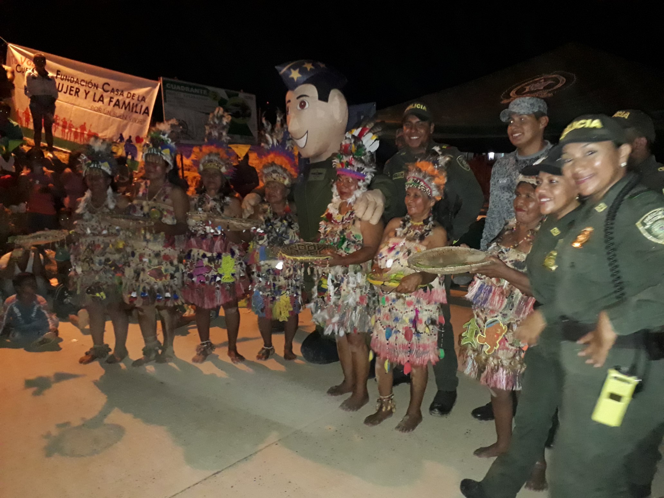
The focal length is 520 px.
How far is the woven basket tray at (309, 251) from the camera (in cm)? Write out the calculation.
Edge pixels: (278, 251), (334, 251)
Real size ≈ 34.1 cm
Size in pixels = 334 − 278 = 56 px
Depth = focal length × real size / size in pixels = 520 × 34.1 / 56 = 316.6 cm
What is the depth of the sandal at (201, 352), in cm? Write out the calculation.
Edge pixels: (211, 341), (192, 361)
Real size ≈ 21.5 cm
Size in pixels = √((211 − 192)² + (361 − 341)²) = 28 px
Depth = focal length × real size / size in pixels = 520 × 21.5 / 28 = 399.3 cm
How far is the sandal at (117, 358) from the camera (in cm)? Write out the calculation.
Edge pixels: (105, 361), (128, 353)
Real size ≈ 17.9 cm
Size in pixels = √((128 − 105)² + (361 − 353)²) = 24 px
Depth = focal length × real size / size in pixels = 520 × 17.9 / 24 = 387.8 cm
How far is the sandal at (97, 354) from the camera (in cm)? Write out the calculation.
Edge pixels: (78, 359), (111, 350)
Real size ≈ 24.8 cm
Size in pixels = √((111 − 78)² + (359 − 350)²) = 34 px
Depth = focal length × real size / size in pixels = 520 × 24.8 / 34 = 379.3 cm
